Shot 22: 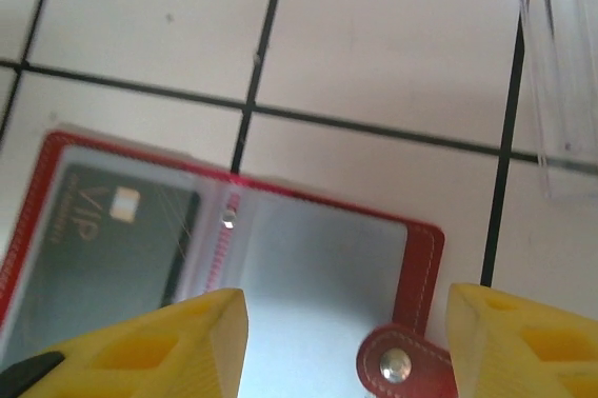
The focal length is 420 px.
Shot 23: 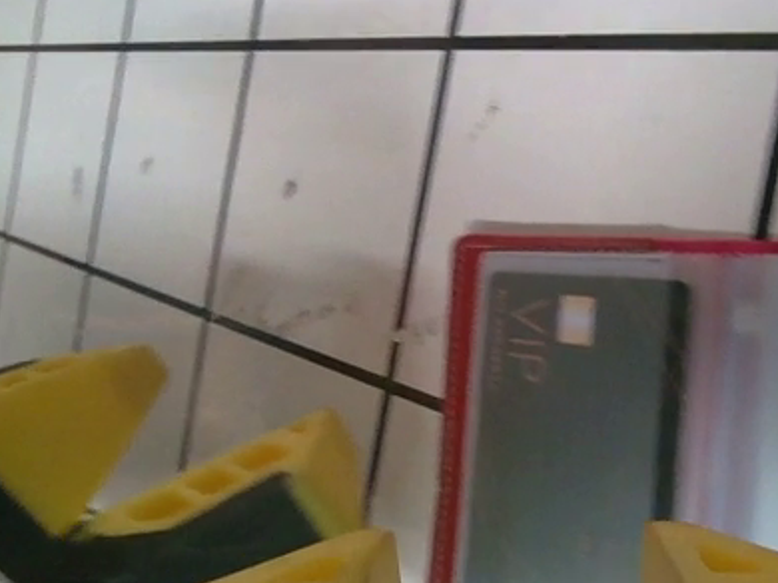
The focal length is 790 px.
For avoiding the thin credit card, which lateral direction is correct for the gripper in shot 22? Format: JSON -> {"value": "right"}
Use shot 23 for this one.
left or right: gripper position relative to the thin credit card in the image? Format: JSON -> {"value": "left"}
